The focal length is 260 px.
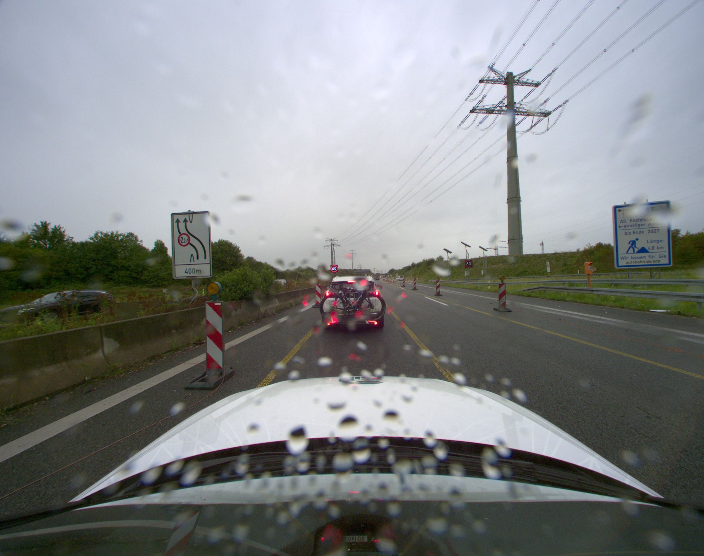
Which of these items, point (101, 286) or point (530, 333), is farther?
point (101, 286)

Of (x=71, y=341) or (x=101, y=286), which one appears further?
(x=101, y=286)

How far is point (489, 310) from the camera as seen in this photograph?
1112 centimetres

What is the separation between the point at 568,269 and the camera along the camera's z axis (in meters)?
50.5

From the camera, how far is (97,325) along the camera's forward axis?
176 inches

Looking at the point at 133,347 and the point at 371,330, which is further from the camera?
the point at 371,330

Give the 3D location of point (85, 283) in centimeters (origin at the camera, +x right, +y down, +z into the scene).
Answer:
(-4705, 126, 4570)

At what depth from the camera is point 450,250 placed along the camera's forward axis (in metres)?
46.5

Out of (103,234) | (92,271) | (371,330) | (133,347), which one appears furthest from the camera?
(103,234)

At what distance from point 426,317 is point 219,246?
7.35 meters

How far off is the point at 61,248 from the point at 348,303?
61.6 metres

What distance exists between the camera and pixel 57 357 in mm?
3685

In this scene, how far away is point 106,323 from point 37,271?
57.7 metres

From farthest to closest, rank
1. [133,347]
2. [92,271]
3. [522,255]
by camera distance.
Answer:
[522,255] > [92,271] > [133,347]

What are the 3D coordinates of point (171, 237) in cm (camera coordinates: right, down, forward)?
(-571, -117, 810)

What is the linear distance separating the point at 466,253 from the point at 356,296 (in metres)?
35.6

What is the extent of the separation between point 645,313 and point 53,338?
15781 mm

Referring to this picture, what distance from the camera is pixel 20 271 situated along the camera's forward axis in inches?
1545

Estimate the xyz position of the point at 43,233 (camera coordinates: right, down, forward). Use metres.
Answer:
(-56.21, -7.58, 47.27)

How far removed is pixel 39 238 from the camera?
46425 mm

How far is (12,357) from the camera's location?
3242 millimetres

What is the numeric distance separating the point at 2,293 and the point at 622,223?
5371 centimetres

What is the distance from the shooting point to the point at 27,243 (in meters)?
43.3
